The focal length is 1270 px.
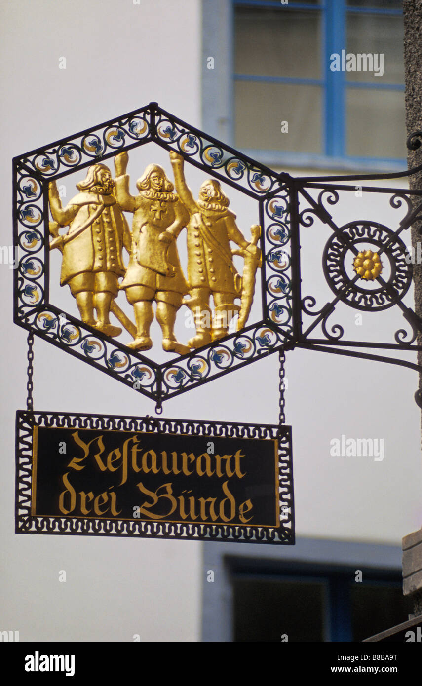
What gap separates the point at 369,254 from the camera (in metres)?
4.88

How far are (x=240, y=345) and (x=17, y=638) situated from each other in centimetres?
300

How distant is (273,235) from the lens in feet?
16.3

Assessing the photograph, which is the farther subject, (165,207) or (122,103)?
(122,103)

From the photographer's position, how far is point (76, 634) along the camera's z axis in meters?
7.24

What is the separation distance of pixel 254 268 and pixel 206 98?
356cm

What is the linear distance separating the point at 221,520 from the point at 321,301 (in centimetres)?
360

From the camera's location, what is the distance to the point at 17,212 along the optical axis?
4918 mm

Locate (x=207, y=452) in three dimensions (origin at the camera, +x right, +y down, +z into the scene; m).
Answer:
(-0.01, 0.41, 4.75)

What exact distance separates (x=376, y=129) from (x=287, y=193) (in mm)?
4092

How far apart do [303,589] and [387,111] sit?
11.2 ft

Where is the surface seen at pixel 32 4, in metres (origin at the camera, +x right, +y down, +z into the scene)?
(-1.18, -2.24, 8.41)

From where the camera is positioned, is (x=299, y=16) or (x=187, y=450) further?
(x=299, y=16)

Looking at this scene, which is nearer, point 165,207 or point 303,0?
point 165,207

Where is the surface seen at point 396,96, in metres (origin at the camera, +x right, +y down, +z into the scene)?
(1.31, -1.74, 9.00)

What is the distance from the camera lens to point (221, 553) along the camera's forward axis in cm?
753

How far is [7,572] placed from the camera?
288 inches

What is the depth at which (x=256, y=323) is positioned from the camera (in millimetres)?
4914

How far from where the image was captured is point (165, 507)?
4676 mm

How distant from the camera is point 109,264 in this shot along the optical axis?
4914mm
